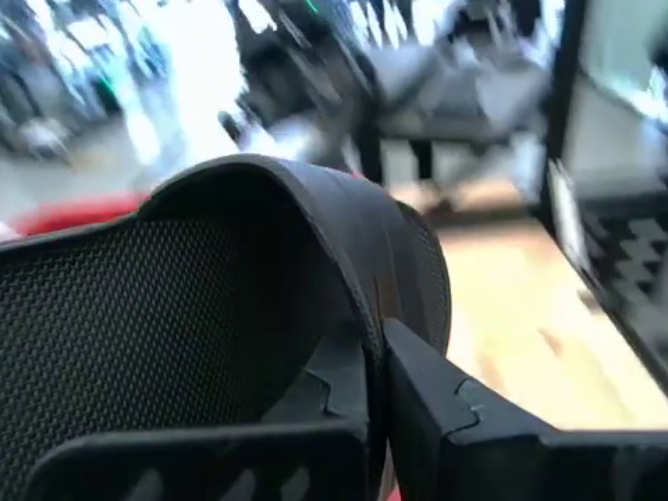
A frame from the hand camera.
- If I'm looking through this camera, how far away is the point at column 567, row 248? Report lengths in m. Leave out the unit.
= 0.694
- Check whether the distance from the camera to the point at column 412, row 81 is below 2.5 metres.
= yes
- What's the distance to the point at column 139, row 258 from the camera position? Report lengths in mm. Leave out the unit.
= 136
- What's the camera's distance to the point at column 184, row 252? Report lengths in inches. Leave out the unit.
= 5.6
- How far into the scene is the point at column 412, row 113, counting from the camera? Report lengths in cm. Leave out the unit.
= 109.4
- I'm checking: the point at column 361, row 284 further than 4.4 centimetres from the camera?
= yes
